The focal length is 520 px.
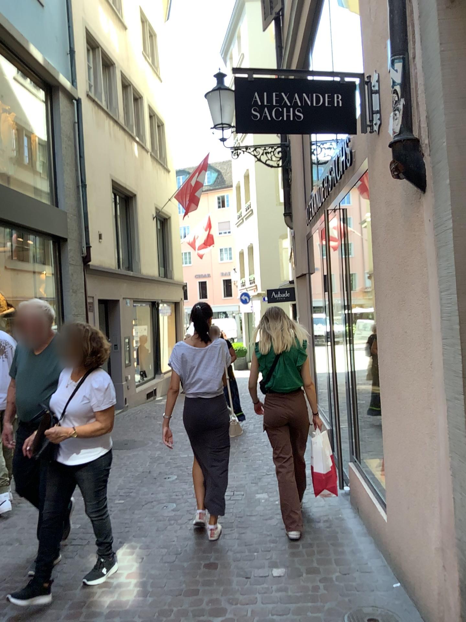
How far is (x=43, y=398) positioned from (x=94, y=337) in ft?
2.32

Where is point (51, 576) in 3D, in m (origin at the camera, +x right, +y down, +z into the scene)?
(-1.10, 1.61, 3.11)

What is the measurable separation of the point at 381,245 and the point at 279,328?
3.57 feet

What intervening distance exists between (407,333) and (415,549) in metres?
1.06

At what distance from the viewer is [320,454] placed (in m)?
3.75

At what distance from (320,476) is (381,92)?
8.53ft

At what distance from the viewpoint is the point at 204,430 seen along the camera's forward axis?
148 inches

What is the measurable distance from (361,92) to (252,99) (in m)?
0.62

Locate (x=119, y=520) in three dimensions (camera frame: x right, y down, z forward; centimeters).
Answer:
(-93, 170, 418)

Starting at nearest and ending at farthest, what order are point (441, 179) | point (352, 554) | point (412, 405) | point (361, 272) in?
point (441, 179) < point (412, 405) < point (352, 554) < point (361, 272)

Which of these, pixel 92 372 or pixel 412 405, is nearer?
pixel 412 405

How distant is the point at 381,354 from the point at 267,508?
1.86 meters

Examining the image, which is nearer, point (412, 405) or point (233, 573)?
point (412, 405)

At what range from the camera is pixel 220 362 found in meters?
3.74

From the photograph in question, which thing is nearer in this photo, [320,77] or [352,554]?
[320,77]

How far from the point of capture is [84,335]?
2.99m

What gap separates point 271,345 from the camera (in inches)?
148

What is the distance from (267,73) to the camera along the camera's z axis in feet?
8.81

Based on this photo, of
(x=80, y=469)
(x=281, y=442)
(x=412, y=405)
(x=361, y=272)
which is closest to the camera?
(x=412, y=405)

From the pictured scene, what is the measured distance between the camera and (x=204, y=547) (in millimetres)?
3484

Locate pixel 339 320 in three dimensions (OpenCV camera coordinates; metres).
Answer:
(0.92, 0.10, 4.51)

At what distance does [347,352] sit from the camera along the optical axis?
14.7 feet

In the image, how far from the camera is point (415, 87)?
215cm
